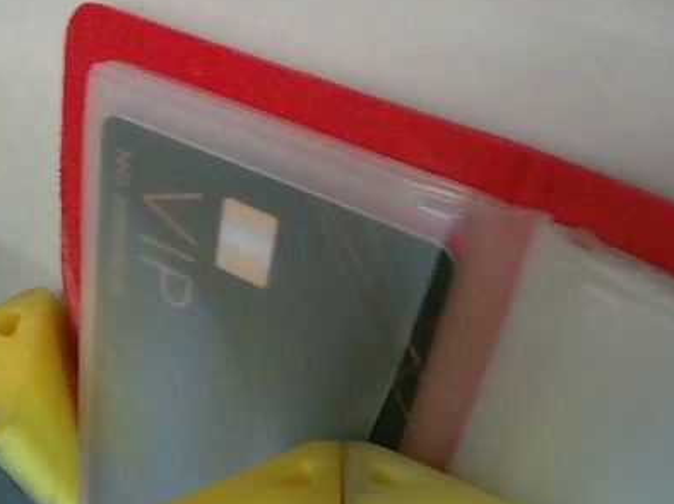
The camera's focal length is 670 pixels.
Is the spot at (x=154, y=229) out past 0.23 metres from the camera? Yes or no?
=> no
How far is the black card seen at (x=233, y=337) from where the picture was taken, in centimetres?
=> Close to 9.5 centimetres.
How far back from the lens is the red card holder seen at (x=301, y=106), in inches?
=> The red card holder seen at (x=301, y=106) sits about 3.3 inches away.
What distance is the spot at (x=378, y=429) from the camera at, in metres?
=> Roughly 0.088 metres.
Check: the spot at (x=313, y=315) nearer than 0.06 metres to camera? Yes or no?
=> no
